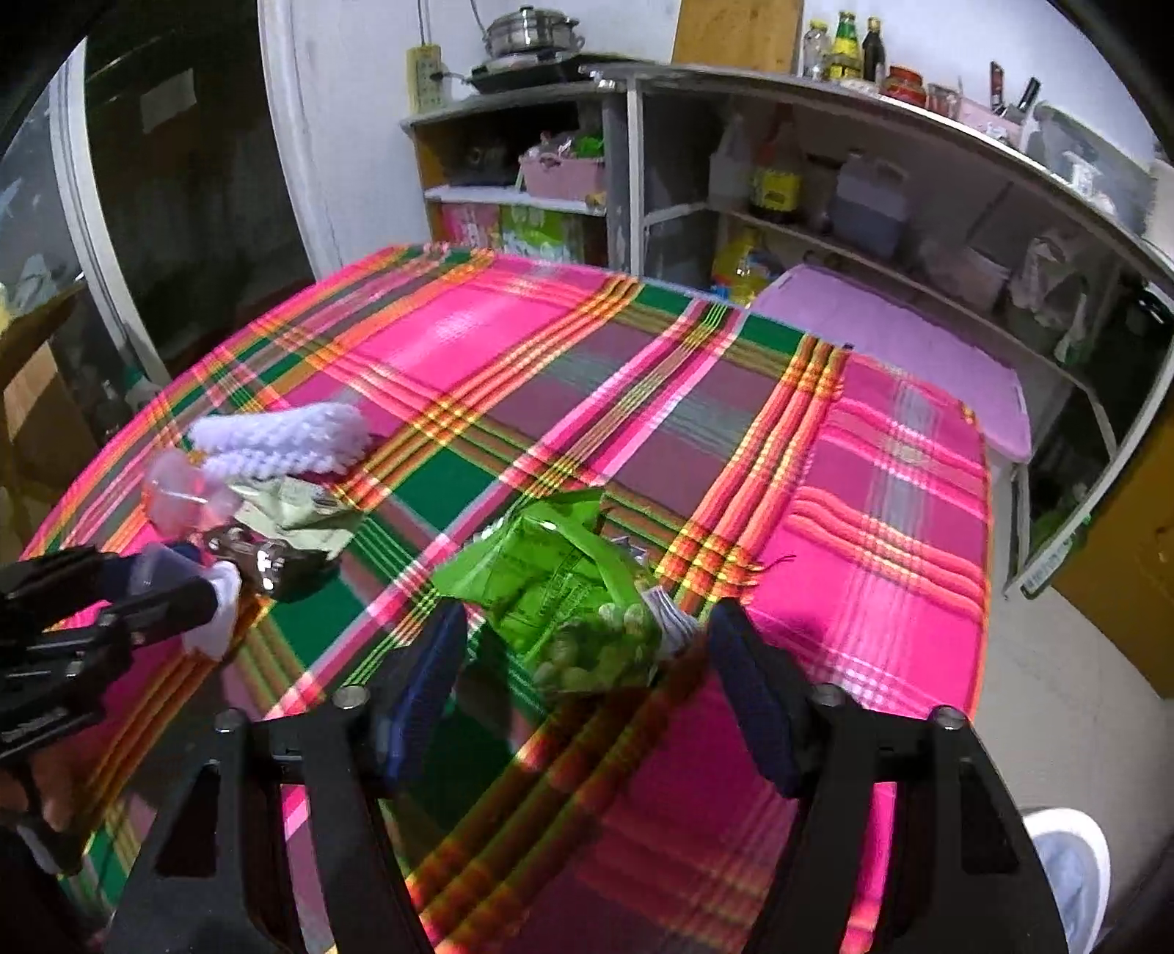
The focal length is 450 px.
<question>Tell me the actual length of the green packet at (556, 588).</question>
<answer>2.4 inches</answer>
<question>The green packet at (556, 588) is how far from the pink-lidded storage box at (552, 177)?</question>
<answer>37.7 inches</answer>
<question>Could you tell me the width of the green packet at (556, 588)?</question>
<answer>1.7 inches</answer>
<question>So how far away from us is the green packet at (556, 588) in this picture?</question>
<answer>4.8 inches</answer>
